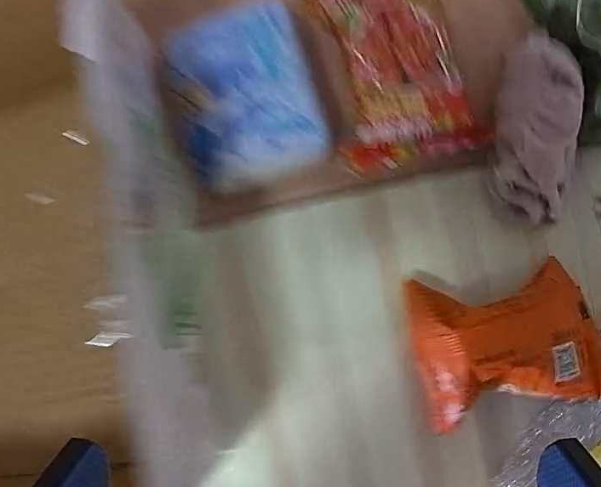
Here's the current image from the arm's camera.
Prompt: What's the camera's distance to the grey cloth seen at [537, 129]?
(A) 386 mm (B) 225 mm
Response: B

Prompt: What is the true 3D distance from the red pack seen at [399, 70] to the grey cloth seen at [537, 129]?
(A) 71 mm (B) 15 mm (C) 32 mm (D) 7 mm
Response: A

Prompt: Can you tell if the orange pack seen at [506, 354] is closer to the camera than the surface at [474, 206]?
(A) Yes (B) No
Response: A

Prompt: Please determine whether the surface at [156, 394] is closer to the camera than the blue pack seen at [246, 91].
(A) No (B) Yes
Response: B

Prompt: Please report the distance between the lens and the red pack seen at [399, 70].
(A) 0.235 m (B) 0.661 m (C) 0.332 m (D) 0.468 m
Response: A

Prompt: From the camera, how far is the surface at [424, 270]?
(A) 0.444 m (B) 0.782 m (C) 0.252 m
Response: C

